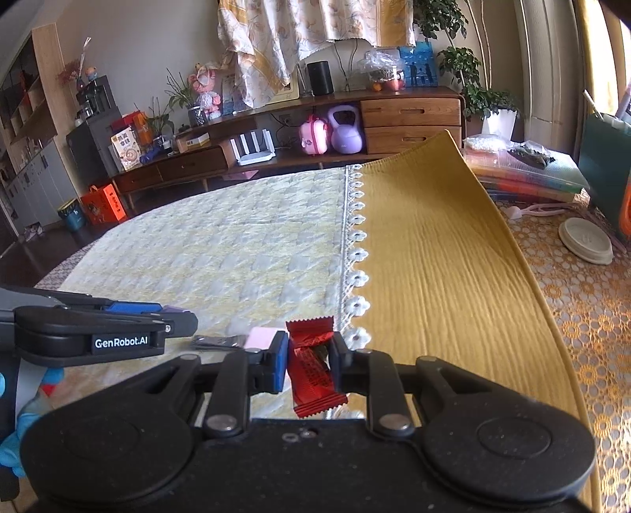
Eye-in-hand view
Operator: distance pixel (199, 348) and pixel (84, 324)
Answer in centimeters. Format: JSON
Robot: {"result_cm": 14.7}
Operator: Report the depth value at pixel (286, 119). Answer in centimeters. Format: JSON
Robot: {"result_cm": 172.9}
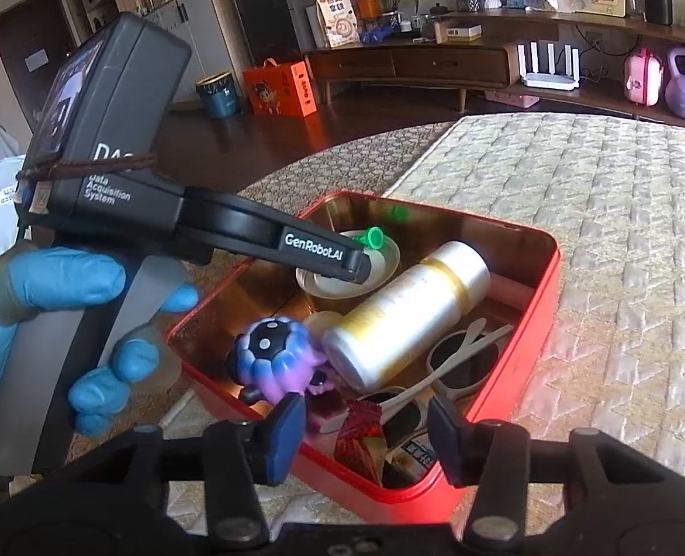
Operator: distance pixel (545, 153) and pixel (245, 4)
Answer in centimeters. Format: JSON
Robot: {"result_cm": 246.4}
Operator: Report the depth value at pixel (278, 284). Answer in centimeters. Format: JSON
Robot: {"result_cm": 32.2}
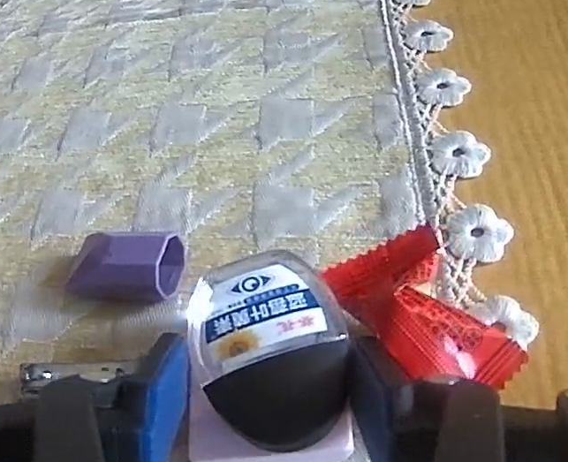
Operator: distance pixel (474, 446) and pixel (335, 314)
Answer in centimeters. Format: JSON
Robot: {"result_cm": 6.1}
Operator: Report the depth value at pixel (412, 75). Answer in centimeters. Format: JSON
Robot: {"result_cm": 24.6}
